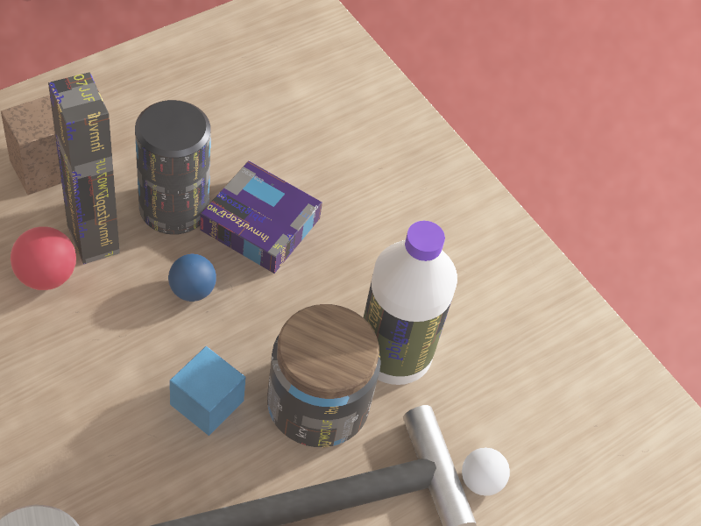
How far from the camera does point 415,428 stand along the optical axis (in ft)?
3.455

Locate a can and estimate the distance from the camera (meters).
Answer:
(173, 166), 1.078 meters

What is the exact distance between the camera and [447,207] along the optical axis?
122.1 cm

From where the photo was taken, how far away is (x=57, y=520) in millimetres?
837

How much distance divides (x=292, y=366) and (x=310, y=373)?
1.6 cm

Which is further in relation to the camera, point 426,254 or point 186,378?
point 186,378

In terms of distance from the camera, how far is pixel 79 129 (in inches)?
38.85

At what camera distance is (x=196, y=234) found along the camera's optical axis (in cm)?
117.0

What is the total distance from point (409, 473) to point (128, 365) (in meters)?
0.264

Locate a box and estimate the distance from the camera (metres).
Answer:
(85, 166), 1.026 metres

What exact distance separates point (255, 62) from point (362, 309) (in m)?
0.319

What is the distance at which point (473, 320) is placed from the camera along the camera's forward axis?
114.9 centimetres

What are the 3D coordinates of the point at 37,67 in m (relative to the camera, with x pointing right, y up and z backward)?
(-0.554, 0.346, -2.190)

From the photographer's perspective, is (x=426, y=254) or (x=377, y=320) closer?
(x=426, y=254)

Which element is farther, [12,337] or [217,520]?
[12,337]

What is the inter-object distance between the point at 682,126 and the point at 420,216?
1.215 metres

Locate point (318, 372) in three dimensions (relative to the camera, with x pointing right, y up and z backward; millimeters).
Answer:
(-25, -87, -986)

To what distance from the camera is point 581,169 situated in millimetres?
2193

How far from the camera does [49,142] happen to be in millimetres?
1131
